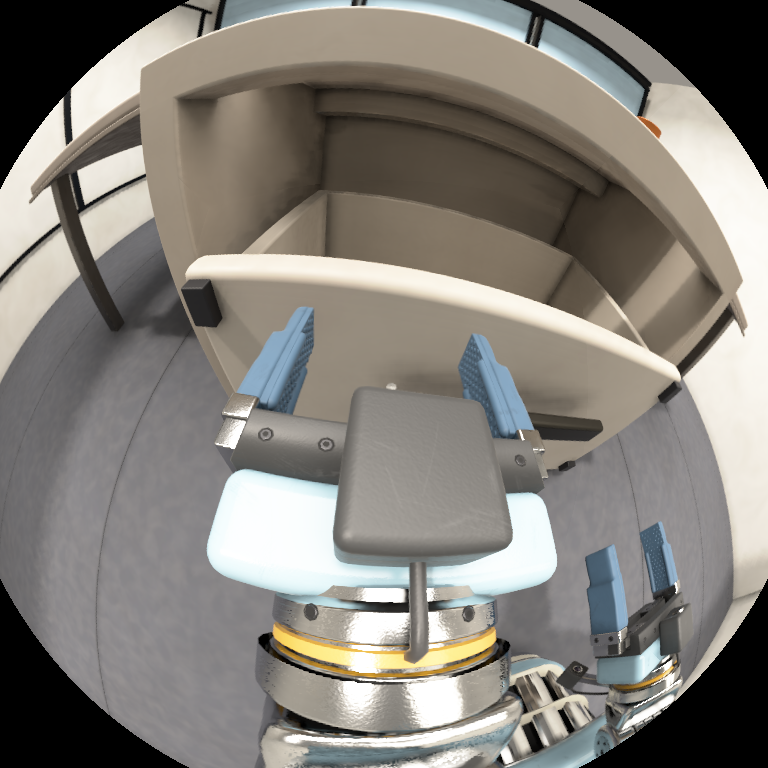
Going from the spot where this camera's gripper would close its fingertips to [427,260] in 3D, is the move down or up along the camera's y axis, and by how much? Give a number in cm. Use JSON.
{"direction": "up", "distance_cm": 28.8}

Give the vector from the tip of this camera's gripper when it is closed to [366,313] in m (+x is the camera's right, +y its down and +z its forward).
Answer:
(-0.020, -0.034, 0.067)

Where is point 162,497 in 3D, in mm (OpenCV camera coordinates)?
(-510, 261, 402)

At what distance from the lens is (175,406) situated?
0.540m

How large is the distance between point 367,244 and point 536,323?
0.502 meters

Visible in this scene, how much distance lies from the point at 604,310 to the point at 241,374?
0.722 metres

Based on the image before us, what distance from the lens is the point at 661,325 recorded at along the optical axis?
0.313 m

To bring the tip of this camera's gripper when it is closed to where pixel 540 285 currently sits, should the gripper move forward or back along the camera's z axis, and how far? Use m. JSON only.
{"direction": "forward", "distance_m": 0.462}

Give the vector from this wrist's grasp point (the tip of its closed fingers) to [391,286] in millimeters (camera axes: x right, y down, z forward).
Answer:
(2, -52, 46)

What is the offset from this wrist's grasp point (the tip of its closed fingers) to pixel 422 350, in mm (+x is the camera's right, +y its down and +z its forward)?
(34, -6, 100)

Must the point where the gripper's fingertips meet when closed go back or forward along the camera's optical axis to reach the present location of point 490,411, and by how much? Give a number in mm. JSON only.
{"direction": "back", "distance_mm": 41}

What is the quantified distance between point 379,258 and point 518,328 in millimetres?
494

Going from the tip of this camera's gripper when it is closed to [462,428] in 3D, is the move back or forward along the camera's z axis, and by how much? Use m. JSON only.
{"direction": "back", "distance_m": 0.104}

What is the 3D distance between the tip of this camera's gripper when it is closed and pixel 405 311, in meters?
0.073

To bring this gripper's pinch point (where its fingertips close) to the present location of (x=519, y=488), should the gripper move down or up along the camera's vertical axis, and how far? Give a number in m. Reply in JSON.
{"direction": "down", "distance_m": 0.059}

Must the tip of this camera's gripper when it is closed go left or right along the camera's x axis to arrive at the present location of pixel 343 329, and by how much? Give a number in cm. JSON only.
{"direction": "left", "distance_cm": 4.3}

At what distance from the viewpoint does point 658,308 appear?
1.041 feet

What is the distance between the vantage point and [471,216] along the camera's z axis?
50.3cm

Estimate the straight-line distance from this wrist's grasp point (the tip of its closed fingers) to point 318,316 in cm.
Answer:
10.2

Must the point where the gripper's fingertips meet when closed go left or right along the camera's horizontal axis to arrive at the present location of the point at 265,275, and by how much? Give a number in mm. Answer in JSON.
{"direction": "left", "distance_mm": 106}
